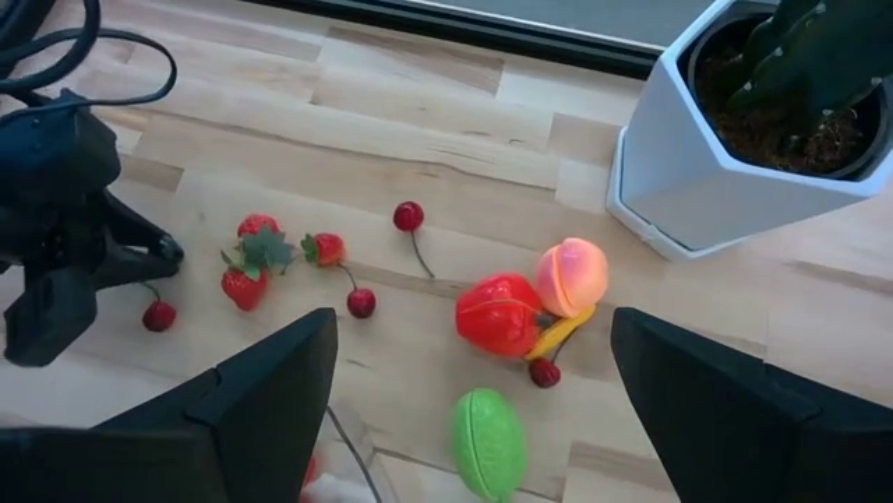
### Quick check: width of the peach-colored fruit located at 572,267?
(A) 0.054 m
(B) 0.026 m
(A) 0.054 m

### distance camera the white pot
(A) 0.283 m
(B) 0.556 m
(A) 0.283 m

### what is distance of the red fruit located at 544,370 to the camera
(A) 0.503 m
(B) 0.326 m
(B) 0.326 m

### How far is the strawberry located at 324,245 from where the picture was taken?
(A) 0.213 m
(B) 0.127 m
(C) 0.076 m
(D) 0.356 m
(D) 0.356 m

